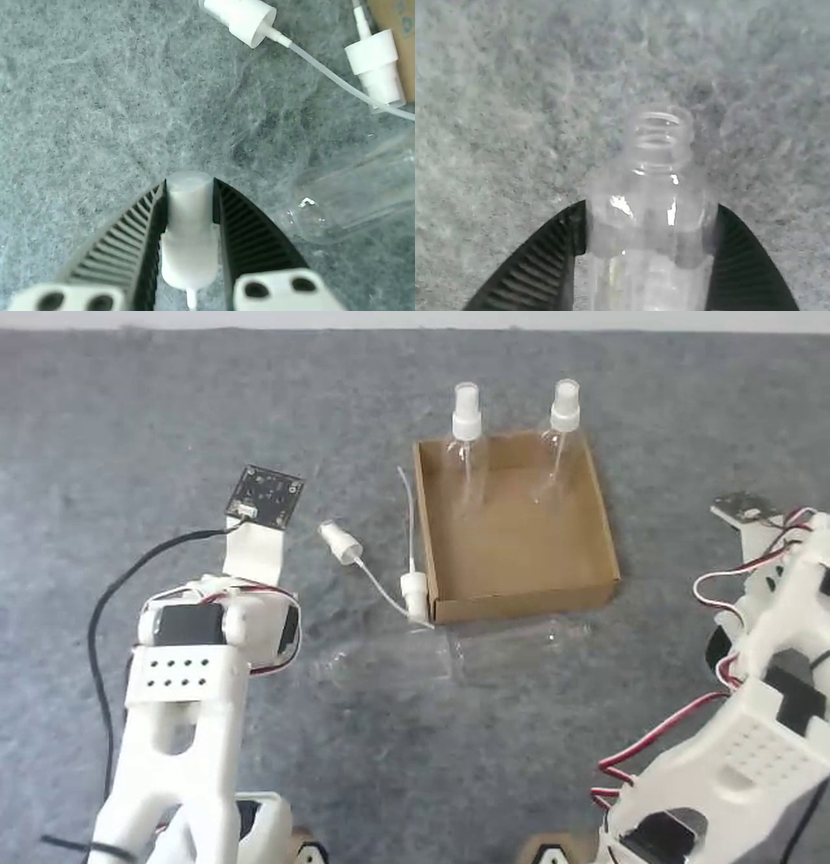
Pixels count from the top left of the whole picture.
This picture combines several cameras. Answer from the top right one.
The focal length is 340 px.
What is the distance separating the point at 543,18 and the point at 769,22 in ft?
0.229

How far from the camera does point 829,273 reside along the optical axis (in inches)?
5.72

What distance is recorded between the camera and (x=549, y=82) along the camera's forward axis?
0.121 meters

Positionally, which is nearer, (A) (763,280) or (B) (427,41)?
(A) (763,280)

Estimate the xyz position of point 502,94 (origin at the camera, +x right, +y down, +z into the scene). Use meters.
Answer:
(-0.043, -0.022, 0.126)

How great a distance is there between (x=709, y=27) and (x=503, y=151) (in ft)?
0.293

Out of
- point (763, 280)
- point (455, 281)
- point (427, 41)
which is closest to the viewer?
point (763, 280)

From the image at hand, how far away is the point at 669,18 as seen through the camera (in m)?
0.105

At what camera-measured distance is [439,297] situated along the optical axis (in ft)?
0.633

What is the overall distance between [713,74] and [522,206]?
0.096 metres

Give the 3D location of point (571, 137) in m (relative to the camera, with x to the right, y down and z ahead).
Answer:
(-0.020, -0.007, 0.131)

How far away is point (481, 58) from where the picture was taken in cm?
12.1

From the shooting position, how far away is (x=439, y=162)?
14.5 cm

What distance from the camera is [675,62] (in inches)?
4.38

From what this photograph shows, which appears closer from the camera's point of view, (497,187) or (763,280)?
(763,280)

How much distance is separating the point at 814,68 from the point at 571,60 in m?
0.078

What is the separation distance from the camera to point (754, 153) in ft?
0.403
